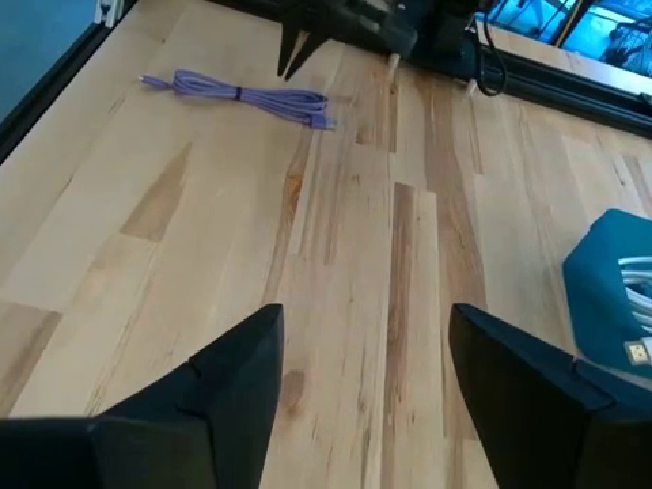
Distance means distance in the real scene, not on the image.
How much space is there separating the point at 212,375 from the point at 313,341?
0.25 meters

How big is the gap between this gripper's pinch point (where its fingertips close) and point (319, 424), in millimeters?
198

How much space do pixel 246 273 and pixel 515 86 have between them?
1.471ft

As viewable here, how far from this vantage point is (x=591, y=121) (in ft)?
1.92

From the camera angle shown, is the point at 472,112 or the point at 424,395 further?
the point at 472,112

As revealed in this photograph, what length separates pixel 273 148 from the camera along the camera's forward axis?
411 millimetres

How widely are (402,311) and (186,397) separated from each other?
29.4cm

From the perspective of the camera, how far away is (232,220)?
35.4 centimetres

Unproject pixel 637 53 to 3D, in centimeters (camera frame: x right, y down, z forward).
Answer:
(193.0, -118.2, 267.5)

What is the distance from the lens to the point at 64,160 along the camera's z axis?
0.35 m

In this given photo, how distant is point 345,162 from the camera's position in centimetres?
42.4

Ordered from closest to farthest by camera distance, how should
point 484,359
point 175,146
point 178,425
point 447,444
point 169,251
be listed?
point 178,425 < point 484,359 < point 447,444 < point 169,251 < point 175,146

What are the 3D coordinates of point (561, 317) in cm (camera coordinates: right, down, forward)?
(20.6, 6.3, 37.9)

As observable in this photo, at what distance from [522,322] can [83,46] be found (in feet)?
1.57

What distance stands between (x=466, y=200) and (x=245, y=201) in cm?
21.8

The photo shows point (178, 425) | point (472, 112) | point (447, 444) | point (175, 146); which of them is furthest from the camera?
point (472, 112)

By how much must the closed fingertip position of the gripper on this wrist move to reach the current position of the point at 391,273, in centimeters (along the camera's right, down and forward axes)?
(4.2, 0.5, 25.3)

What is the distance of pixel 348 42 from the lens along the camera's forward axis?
546mm

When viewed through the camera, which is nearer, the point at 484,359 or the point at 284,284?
the point at 484,359

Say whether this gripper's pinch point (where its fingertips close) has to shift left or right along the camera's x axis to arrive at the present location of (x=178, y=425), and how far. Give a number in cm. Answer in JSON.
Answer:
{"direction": "left", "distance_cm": 2.9}

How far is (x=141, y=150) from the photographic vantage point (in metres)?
0.37

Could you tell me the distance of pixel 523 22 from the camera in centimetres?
272.4

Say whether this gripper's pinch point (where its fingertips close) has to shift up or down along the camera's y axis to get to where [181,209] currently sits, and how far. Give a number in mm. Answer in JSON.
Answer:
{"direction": "up", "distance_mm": 46}

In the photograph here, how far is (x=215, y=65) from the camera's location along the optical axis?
0.46m

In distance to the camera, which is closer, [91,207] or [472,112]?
[91,207]

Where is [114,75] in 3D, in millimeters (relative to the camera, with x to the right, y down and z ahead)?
(-199, -160, 416)

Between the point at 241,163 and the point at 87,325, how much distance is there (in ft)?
0.60
